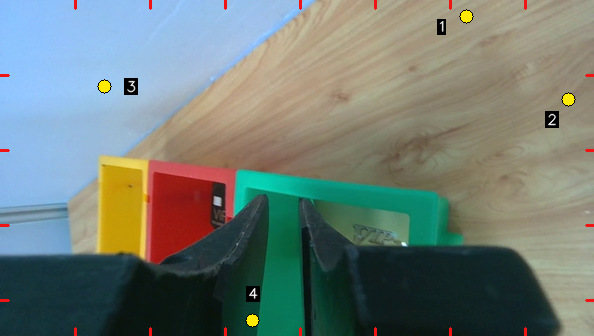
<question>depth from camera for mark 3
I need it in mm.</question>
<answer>300 mm.</answer>
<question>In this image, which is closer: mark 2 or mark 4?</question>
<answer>Mark 4.</answer>
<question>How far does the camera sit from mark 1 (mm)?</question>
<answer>183 mm.</answer>
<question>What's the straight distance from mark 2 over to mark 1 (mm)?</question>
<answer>74 mm.</answer>
